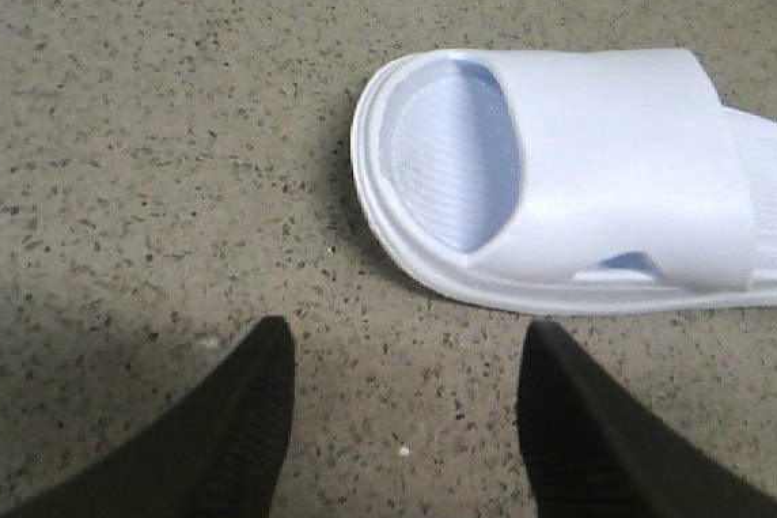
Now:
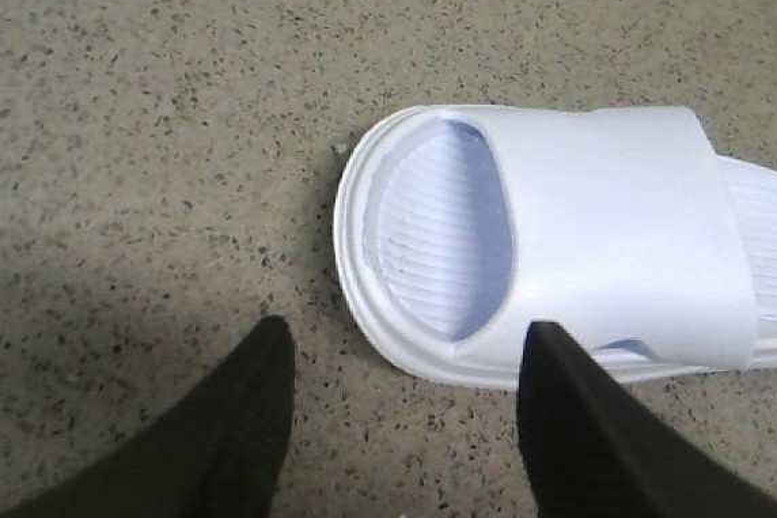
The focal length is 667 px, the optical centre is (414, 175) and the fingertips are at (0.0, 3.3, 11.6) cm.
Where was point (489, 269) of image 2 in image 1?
[498, 197]
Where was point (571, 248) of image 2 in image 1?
[576, 167]
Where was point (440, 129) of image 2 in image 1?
[449, 71]
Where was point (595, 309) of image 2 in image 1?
[600, 223]
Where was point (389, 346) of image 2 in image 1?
[406, 256]
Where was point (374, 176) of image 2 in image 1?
[387, 101]
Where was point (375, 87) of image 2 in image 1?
[386, 39]
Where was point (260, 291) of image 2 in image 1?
[282, 214]
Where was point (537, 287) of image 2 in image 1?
[544, 202]
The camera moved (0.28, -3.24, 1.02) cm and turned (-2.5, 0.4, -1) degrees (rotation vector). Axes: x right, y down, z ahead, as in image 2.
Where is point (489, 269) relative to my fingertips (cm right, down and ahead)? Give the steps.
In image 1: (498, 197)
Lens distortion: small
With the camera's turn undone = (498, 197) rotated by (2.5, -0.4, 1) degrees = (493, 169)
Parallax in y = 169 − 269 = -100 px
Pixels from centre = 169 − 175 = -6 px
Depth = (focal length × move down − pixels from centre × move ahead) ÷ parallax = (667 × (-3.24) − (-6) × 1.02) ÷ (-100) = (-2161.08 − (-6.12)) ÷ (-100) = -2154.96 ÷ (-100) = 21.5 cm
Right of the camera = (x − centre x) × depth ÷ focal length = (489 − 414) × 21.5 ÷ 667 = 2.4 cm
Down from the camera = (y − centre y) × depth ÷ focal length = (269 − 175) × 21.5 ÷ 667 = 3.0 cm
Offset = (right, down, depth) − fingertips = (2.4, 3.0, 21.5) − (0.0, 3.3, 11.6) = (2.4, -0.3, 9.9) cm
Between the fingers? no
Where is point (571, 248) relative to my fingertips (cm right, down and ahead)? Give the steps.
In image 1: (576, 167)
Lens distortion: small
With the camera's turn undone = (576, 167) rotated by (2.5, -0.4, 1) degrees = (572, 141)
Parallax in y = 141 − 248 = -107 px
Pixels from centre = 141 − 175 = -34 px
Depth = (focal length × move down − pixels from centre × move ahead) ÷ parallax = (667 × (-3.24) − (-34) × 1.02) ÷ (-107) = (-2161.08 − (-34.68)) ÷ (-107) = -2126.4 ÷ (-107) = 19.9 cm
Right of the camera = (x − centre x) × depth ÷ focal length = (571 − 414) × 19.9 ÷ 667 = 4.7 cm
Down from the camera = (y − centre y) × depth ÷ focal length = (248 − 175) × 19.9 ÷ 667 = 2.2 cm
Offset = (right, down, depth) − fingertips = (4.7, 2.2, 19.9) − (0.0, 3.3, 11.6) = (4.7, -1.1, 8.3) cm
Between the fingers? no
